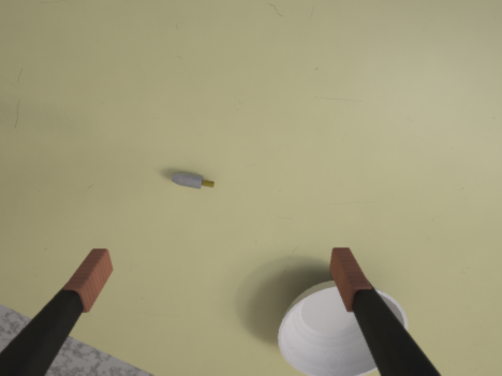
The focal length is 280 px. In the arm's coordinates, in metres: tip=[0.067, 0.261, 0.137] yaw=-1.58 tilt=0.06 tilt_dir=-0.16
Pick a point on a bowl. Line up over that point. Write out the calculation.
Bowl: at (327, 334)
Where the gripper would land: (228, 162)
Gap right in the picture ~ 0.102 m
Gap up in the picture ~ -0.199 m
Picture right, in the arm's axes = (cos(yaw), sin(yaw)) = (cos(-1.58), sin(-1.58)) = (-0.009, -1.000)
Picture up, in the arm's axes = (-sin(yaw), cos(yaw)) = (1.000, -0.009)
Move = gap right * picture right + gap up * picture up = 0.102 * (-0.009, -1.000) + (-0.199) * (1.000, -0.009) = (-0.200, -0.100) m
New position = tip + move = (0.067, 0.261) + (-0.200, -0.100) = (-0.133, 0.161) m
Distance to move = sqrt((-0.200)**2 + (-0.100)**2) = 0.224 m
Already lined up (within 0.02 m)? 0.224 >= 0.02, so no
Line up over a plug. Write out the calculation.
Plug: at (191, 180)
Where the gripper would land: (228, 162)
Gap right in the picture ~ -0.032 m
Gap up in the picture ~ -0.011 m
Picture right, in the arm's axes = (cos(yaw), sin(yaw)) = (cos(-1.58), sin(-1.58)) = (-0.009, -1.000)
Picture up, in the arm's axes = (-sin(yaw), cos(yaw)) = (1.000, -0.009)
Move = gap right * picture right + gap up * picture up = -0.032 * (-0.009, -1.000) + (-0.011) * (1.000, -0.009) = (-0.011, 0.032) m
New position = tip + move = (0.067, 0.261) + (-0.011, 0.032) = (0.056, 0.293) m
Distance to move = sqrt((-0.011)**2 + 0.032**2) = 0.034 m
Already lined up (within 0.02 m)? 0.034 >= 0.02, so no
